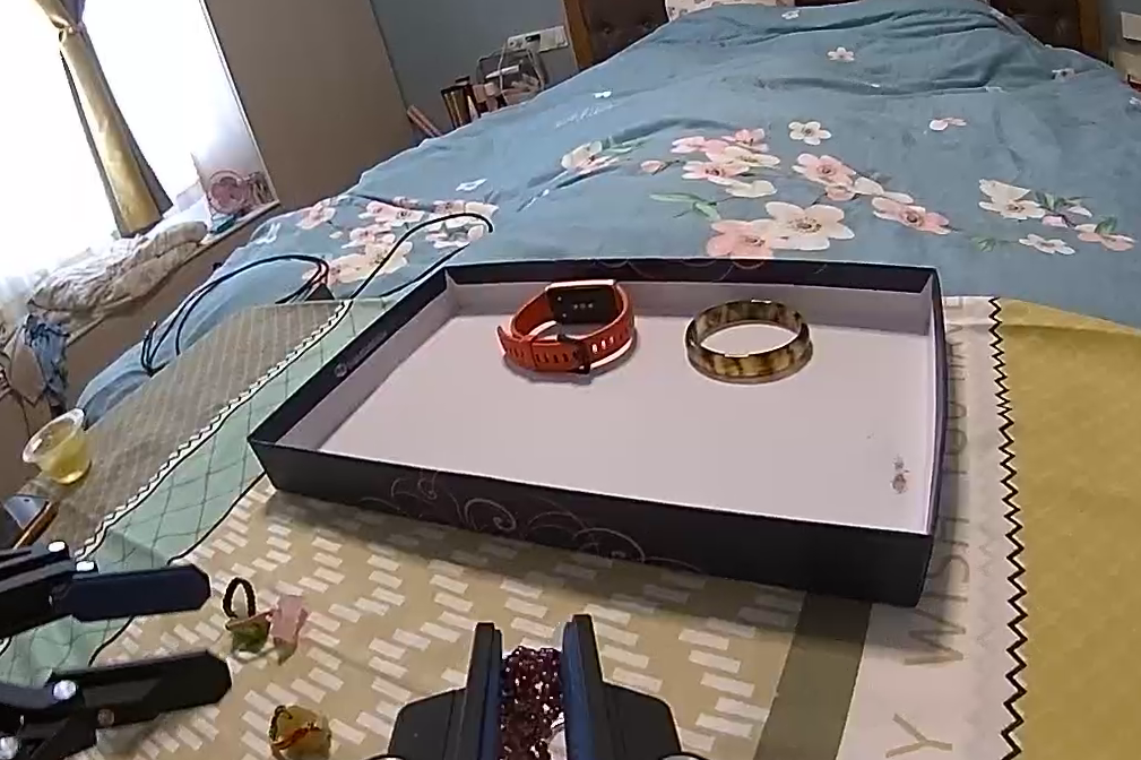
More than 3.3 centimetres wide: is that true of the watch at pixel column 537, row 340? (yes/no) Answer: yes
Which is further into the scene, the box at pixel column 807, row 478 or the blue floral duvet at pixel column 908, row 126? Answer: the blue floral duvet
Estimate depth: the watch at pixel column 537, row 340. Answer: 34.9 centimetres
